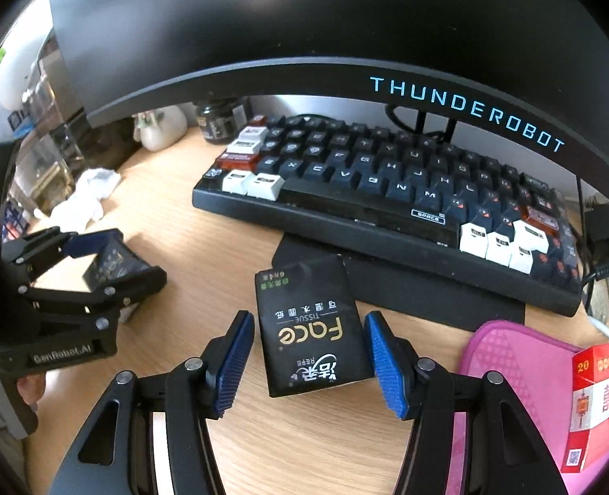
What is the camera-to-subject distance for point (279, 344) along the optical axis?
0.104m

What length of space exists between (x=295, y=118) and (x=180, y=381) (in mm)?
211

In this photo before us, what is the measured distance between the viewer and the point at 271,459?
0.286 ft

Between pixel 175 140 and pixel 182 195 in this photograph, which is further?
pixel 175 140

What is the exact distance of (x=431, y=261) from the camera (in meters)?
0.128

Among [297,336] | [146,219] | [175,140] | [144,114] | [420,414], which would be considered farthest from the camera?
[175,140]

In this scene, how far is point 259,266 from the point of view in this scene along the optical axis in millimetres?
155

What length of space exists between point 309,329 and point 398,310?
5.3 cm

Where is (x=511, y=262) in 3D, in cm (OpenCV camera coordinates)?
(12.5, 0.8, 11.0)

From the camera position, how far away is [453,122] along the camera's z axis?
157 millimetres

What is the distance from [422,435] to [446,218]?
12.0cm

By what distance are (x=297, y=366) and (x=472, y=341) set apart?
95 millimetres

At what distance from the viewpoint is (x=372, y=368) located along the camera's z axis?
9.5cm

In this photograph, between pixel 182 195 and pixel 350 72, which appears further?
pixel 182 195

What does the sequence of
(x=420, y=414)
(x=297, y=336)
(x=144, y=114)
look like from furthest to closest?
1. (x=144, y=114)
2. (x=297, y=336)
3. (x=420, y=414)

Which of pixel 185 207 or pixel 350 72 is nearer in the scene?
pixel 350 72

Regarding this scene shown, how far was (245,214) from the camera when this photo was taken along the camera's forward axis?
16.9 cm

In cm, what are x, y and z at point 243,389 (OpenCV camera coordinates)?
(-3.2, 7.3, 11.1)

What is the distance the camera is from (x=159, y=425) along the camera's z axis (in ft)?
0.319

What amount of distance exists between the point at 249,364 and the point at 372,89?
136 millimetres

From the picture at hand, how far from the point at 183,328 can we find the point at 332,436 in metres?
0.105

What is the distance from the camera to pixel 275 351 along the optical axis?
4.02 inches

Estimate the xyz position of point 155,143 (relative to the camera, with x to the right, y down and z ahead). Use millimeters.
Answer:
(-204, -144, 273)
